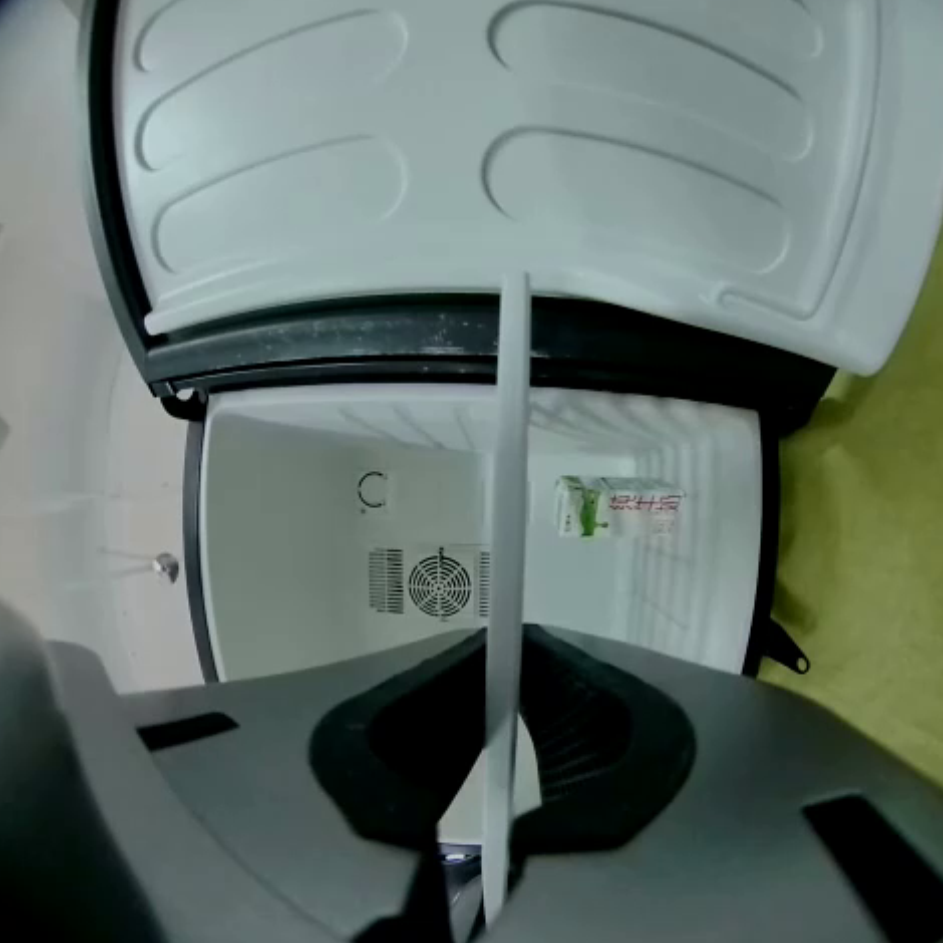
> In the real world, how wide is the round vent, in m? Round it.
Maybe 0.08 m.
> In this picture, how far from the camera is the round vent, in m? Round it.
0.36 m from the camera.
